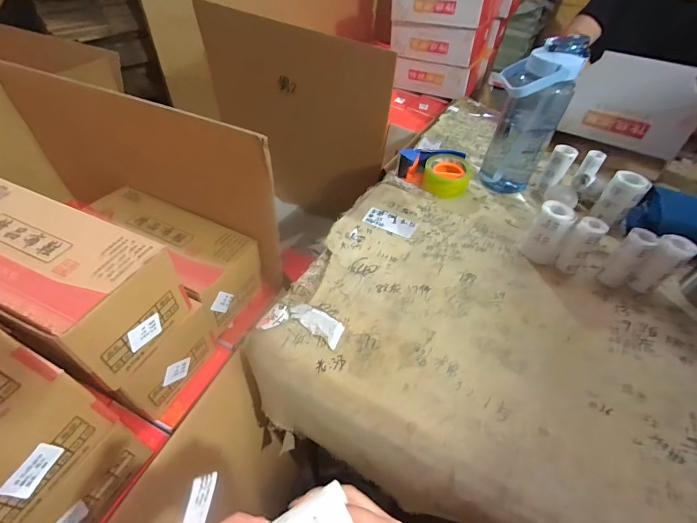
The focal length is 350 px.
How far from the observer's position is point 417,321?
549 mm

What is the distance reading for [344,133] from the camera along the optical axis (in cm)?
116.5

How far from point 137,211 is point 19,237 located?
0.705 ft

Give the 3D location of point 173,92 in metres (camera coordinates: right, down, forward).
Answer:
(-1.156, -1.117, 2.312)

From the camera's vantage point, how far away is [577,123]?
2.990 ft

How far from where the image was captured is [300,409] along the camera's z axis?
494mm

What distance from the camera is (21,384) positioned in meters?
0.27

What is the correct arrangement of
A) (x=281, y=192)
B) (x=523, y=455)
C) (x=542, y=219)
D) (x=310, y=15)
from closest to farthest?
(x=523, y=455) → (x=542, y=219) → (x=281, y=192) → (x=310, y=15)

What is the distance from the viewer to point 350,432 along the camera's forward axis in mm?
470

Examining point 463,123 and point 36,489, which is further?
point 463,123

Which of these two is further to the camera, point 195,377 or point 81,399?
point 195,377

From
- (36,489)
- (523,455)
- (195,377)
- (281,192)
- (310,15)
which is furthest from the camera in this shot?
(310,15)

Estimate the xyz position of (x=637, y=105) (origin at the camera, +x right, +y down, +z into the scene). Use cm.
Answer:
(70.2, -37.8, 85.0)

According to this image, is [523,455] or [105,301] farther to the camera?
[523,455]

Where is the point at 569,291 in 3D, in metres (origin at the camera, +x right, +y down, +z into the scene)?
(0.381, 0.052, 0.604)

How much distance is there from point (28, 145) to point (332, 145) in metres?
0.78

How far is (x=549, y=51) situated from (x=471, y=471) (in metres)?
0.70

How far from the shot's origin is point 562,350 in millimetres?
531

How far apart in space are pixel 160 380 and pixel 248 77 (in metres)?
0.95

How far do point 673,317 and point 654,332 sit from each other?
0.177 feet

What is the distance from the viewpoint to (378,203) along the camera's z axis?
0.75 m

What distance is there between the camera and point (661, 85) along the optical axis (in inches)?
31.85

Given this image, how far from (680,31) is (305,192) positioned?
1367 mm
